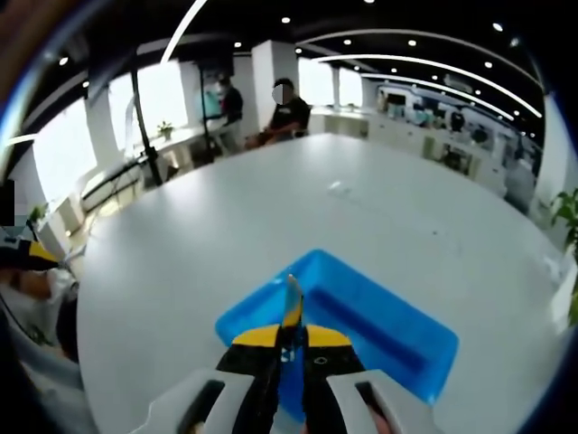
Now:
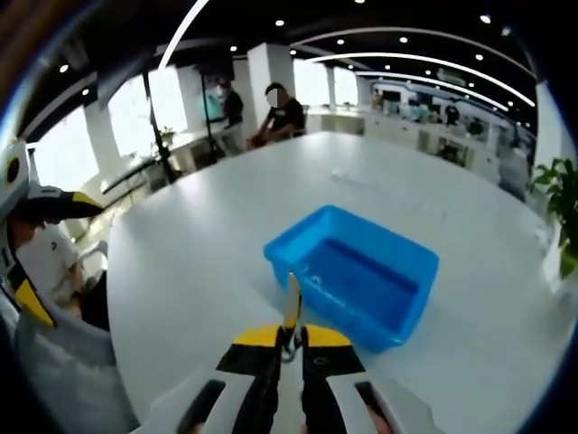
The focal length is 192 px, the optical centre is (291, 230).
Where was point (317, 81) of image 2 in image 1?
[322, 81]
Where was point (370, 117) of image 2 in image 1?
[375, 120]
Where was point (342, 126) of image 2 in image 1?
[346, 127]
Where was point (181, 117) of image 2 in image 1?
[182, 111]
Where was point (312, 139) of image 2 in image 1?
[313, 141]
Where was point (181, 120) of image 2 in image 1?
[181, 115]
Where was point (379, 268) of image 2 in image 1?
[378, 335]
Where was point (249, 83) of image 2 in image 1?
[252, 80]
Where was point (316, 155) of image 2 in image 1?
[317, 160]
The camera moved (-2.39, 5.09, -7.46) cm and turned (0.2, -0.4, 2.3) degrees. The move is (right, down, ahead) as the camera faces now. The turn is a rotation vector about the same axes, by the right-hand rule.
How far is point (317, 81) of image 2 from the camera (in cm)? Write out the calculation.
Match in image 1: (322, 81)
Lens distortion: too large to triangulate
Depth ≈ 342.4 cm
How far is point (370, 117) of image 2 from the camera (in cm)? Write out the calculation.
Match in image 1: (375, 120)
Lens distortion: too large to triangulate
Depth ≈ 193.0 cm
